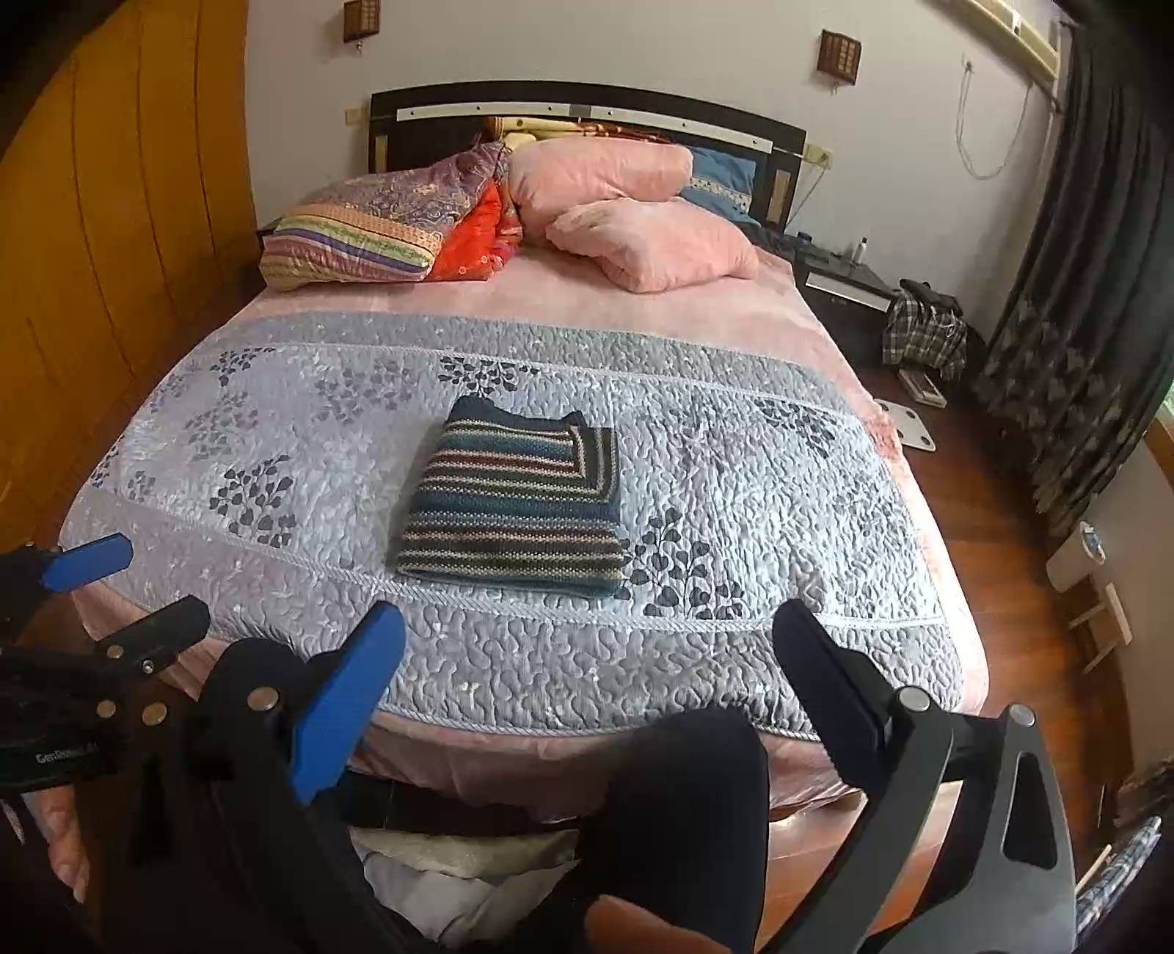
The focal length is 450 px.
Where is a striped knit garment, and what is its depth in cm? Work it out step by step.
Pixel: (515, 501)
Endpoints: (419, 482), (618, 513)
Apparent span = √((618 − 419)² + (513 − 482)²) = 201 px
Real span ≈ 24.8 cm
Depth = focal length × real span ÷ apparent span = 450 × 24.8 ÷ 201 = 55.5 cm
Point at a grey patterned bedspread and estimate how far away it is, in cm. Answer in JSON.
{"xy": [258, 481], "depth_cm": 56.2}
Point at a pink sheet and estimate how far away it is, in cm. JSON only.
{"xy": [556, 776], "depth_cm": 45.2}
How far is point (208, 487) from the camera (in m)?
0.534
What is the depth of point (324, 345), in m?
0.810
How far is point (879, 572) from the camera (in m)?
0.575
